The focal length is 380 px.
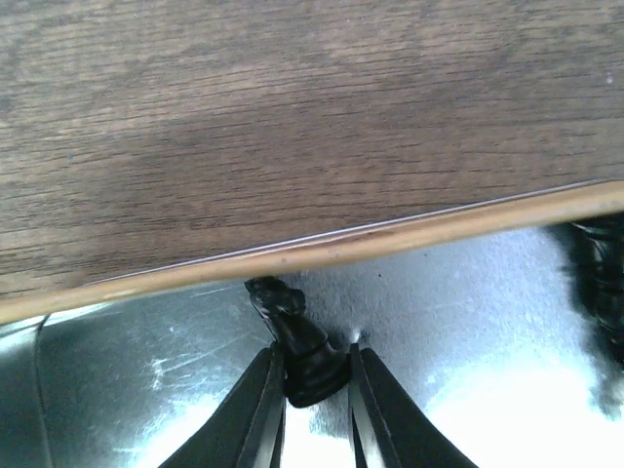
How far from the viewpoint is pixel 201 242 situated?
0.11 metres

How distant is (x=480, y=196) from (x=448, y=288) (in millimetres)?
27

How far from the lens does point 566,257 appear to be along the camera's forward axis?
99 millimetres

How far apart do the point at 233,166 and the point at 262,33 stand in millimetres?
38

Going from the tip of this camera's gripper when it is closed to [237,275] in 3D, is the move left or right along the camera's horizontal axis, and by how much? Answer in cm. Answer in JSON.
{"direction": "left", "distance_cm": 2.2}

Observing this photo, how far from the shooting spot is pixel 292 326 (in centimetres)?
9.5

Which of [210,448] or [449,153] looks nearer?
[210,448]

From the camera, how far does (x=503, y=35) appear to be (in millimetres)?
103

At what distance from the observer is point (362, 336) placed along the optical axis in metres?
0.10

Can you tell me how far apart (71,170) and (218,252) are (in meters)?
0.05

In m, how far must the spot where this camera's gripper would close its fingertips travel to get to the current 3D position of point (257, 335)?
0.02

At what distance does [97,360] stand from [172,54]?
0.296 ft

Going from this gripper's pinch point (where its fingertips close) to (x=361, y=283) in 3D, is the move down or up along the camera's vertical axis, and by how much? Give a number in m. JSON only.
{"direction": "up", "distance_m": 0.021}

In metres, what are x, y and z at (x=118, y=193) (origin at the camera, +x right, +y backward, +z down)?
(-0.055, -0.109, -0.012)

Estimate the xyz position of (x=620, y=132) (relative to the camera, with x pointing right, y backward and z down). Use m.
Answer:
(0.083, -0.101, -0.027)

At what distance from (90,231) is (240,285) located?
1.85 inches

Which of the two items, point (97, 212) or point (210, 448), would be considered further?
point (97, 212)

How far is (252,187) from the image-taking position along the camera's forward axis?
0.11 meters

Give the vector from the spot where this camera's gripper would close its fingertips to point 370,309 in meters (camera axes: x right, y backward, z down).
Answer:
(0.015, -0.007, -0.014)

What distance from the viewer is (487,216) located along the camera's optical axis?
0.10 meters

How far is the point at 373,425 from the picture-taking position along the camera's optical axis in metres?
0.07

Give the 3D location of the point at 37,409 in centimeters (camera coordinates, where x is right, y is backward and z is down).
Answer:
(-7.8, -10.8, 5.0)

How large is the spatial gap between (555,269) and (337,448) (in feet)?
0.25

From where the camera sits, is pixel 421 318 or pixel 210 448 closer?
pixel 210 448

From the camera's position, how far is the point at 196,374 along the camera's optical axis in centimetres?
10.6
